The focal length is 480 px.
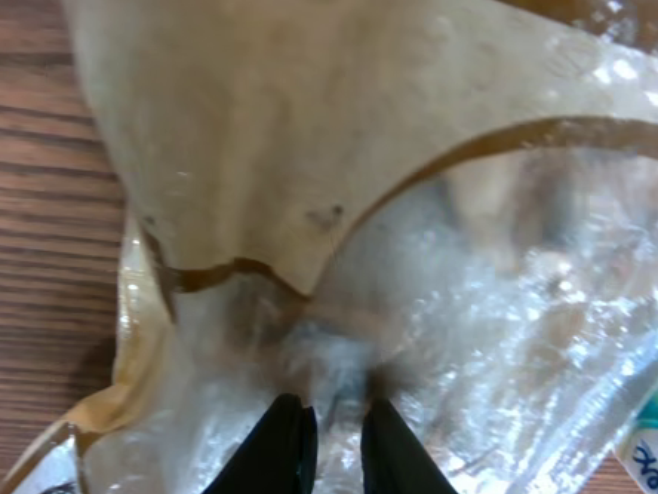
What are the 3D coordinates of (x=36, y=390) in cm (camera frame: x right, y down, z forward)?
(-8.0, 3.9, 13.1)

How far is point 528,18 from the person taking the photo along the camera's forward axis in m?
0.089

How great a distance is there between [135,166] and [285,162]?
32 mm

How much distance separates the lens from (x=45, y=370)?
128 mm

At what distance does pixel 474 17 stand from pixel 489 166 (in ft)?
0.090

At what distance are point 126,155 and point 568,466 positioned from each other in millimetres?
112

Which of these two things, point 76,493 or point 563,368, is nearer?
point 563,368

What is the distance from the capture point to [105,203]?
0.108m

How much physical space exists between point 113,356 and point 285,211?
66 mm

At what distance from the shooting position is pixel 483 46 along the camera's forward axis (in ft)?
0.294

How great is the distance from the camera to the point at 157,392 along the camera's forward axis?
0.364 ft

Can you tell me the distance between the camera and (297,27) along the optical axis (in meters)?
0.088

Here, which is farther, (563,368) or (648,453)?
(648,453)

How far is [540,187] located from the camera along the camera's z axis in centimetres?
8.9

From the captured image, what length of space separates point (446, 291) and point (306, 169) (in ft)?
0.121

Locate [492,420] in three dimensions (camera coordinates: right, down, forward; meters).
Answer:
(0.032, 0.034, 0.093)

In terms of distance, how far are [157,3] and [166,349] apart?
71 millimetres

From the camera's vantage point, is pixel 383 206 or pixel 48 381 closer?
pixel 383 206

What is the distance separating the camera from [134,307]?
0.112 meters

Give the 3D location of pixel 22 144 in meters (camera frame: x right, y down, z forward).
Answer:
(-0.065, -0.022, 0.103)

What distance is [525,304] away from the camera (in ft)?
0.290
